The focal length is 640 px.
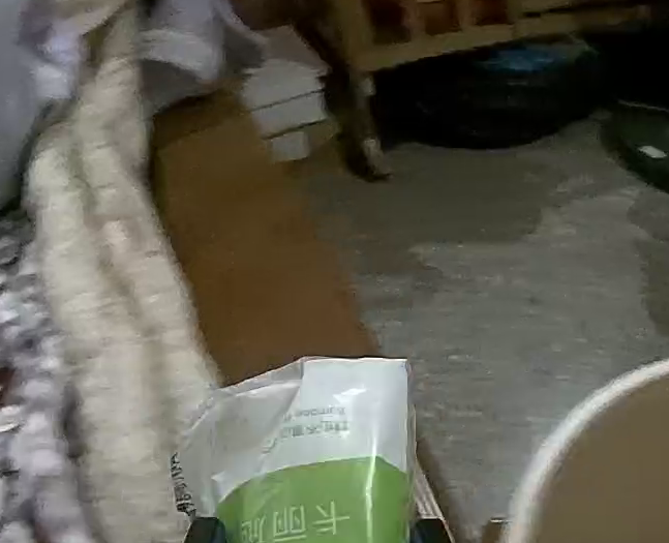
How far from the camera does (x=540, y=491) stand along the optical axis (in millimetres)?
260

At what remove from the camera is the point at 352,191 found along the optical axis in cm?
112.5

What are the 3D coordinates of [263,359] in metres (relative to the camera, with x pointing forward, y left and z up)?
(0.255, 0.029, -0.035)

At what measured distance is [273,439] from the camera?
0.115 meters

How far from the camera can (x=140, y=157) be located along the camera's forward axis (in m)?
0.384

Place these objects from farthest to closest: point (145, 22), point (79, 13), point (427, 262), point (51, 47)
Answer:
point (427, 262) > point (145, 22) > point (79, 13) > point (51, 47)

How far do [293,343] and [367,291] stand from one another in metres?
0.678

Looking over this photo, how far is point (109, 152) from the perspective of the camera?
0.328 meters

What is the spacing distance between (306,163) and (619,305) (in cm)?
63.2

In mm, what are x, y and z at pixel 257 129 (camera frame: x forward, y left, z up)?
(411, 49, 94)

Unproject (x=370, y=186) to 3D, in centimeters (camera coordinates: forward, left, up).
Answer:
(112.7, -6.4, 15.1)

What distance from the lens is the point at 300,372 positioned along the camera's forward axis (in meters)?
0.126

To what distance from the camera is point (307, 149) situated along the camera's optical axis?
1.173m

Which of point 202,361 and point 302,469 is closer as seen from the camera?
point 302,469

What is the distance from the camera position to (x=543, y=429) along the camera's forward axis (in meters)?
0.716

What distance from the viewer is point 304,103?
1113 millimetres

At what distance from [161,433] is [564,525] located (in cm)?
21.2

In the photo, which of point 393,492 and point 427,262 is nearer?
point 393,492

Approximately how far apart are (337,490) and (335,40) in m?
1.033

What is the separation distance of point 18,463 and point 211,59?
312mm

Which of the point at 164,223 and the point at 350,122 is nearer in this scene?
the point at 164,223

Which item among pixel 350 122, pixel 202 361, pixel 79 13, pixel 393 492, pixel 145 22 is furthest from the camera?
pixel 350 122

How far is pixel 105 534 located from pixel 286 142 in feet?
3.389
